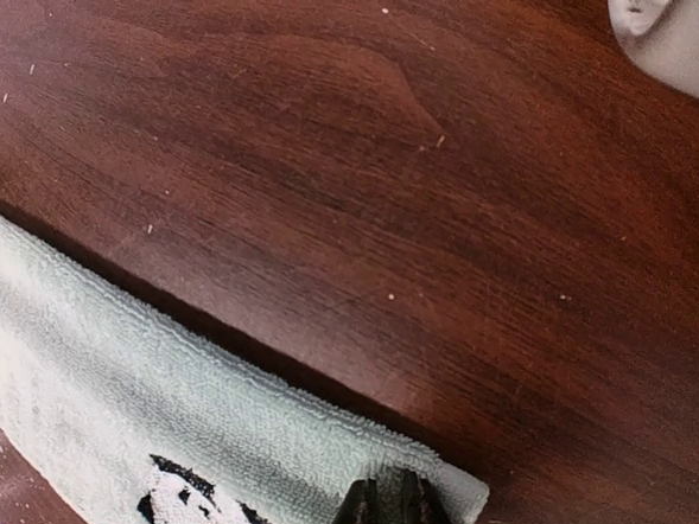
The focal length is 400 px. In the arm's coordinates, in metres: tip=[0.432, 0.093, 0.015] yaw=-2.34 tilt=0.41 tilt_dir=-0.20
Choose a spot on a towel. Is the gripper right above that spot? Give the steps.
Towel: at (196, 461)
Where the gripper would land: (392, 497)
Gap right in the image ≈ -0.060 m
Gap up in the image ≈ 0.000 m
Image right, in the arm's axes = (cos(yaw), sin(yaw)) = (cos(-2.34), sin(-2.34)) = (-0.696, -0.718)
Image up, in the arm's axes = (-sin(yaw), cos(yaw)) = (0.718, -0.696)
Move = gap right × image right + gap up × image up = -0.060 × (-0.696, -0.718) + 0.000 × (0.718, -0.696) = (0.042, 0.043) m
New position = tip + move = (0.432, 0.093) + (0.042, 0.043) = (0.474, 0.136) m
Length of the move = √(0.042² + 0.043²) = 0.060 m
Lined up (within 0.02 m)? 0.060 ≥ 0.02, so no
